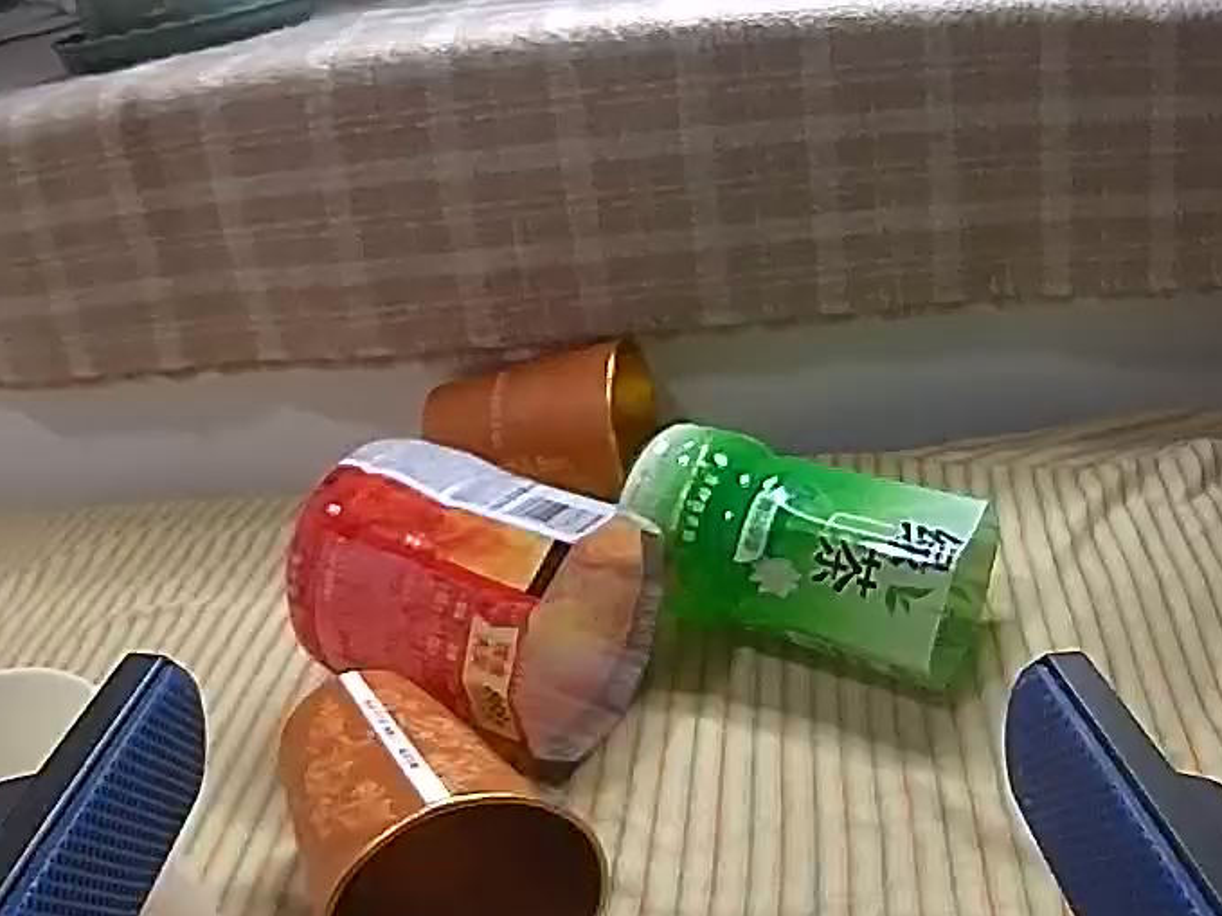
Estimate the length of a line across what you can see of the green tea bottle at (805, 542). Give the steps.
Actual size ≈ 6.1 cm
Endpoints: (777, 649), (827, 463)
Apparent size = √((827 - 777)² + (649 - 463)²) = 193 px
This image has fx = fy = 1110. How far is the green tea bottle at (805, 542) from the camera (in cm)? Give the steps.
Distance = focal length · actual size / apparent size = 1110 · 6.1 / 193 = 35.1 cm
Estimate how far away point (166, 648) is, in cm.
39.2
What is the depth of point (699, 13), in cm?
40.8
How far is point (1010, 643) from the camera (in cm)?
33.9
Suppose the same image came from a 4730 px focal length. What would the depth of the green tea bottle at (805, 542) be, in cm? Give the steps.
Distance = focal length · actual size / apparent size = 4730 · 6.1 / 193 = 149.5 cm
